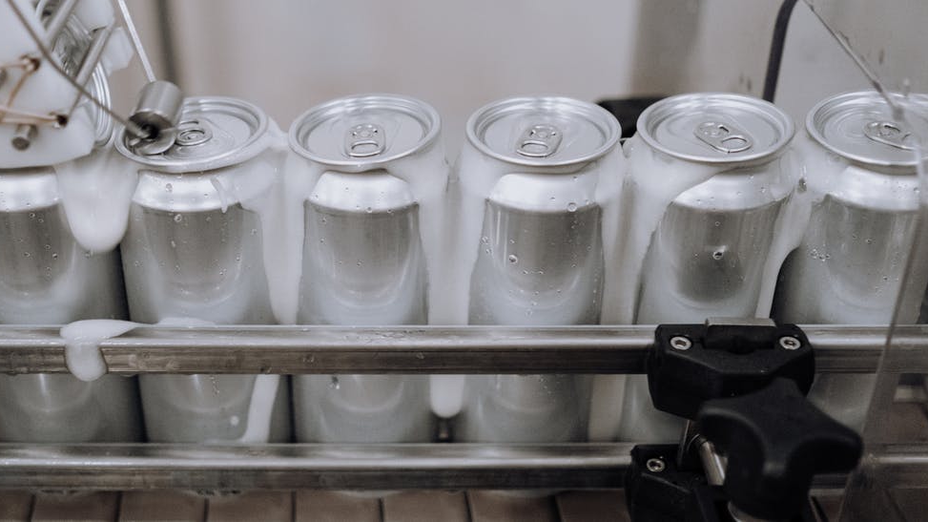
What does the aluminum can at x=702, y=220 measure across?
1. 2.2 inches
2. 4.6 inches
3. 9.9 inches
1

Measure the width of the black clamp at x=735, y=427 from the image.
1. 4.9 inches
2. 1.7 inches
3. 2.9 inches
3

